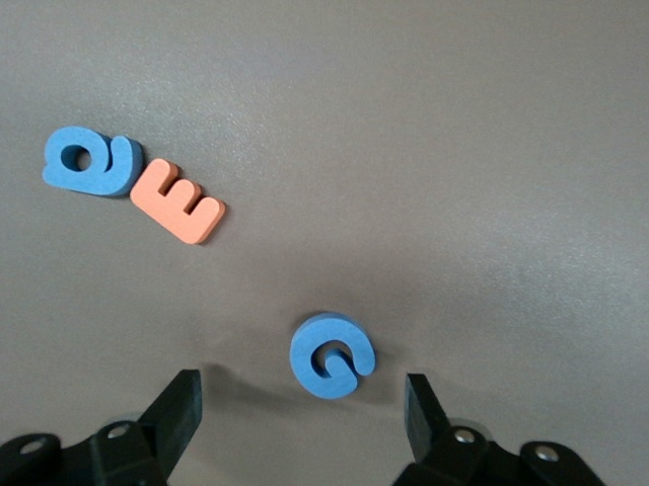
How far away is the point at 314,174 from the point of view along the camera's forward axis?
0.499 feet

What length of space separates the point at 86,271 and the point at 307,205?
0.093 m

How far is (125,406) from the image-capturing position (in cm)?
16.1

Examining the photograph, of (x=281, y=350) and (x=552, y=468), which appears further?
(x=281, y=350)

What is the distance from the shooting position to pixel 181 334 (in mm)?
158

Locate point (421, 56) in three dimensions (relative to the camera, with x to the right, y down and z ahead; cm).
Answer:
(3.5, -7.2, 14.8)

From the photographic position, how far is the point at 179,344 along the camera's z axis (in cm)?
15.9

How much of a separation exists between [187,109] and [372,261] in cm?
9.3

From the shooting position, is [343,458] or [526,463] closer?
[526,463]

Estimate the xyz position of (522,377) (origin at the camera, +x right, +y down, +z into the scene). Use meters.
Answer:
(0.079, 0.053, 0.159)

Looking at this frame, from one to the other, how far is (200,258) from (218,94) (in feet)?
0.210

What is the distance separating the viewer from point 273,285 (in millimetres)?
156

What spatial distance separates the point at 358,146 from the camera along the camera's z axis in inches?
5.95

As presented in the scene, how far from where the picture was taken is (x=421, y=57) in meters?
0.148

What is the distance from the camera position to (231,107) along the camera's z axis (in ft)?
0.492

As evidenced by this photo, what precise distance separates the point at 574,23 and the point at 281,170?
4.85 inches

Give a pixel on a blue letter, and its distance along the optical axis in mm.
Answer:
(333, 353), 153 mm
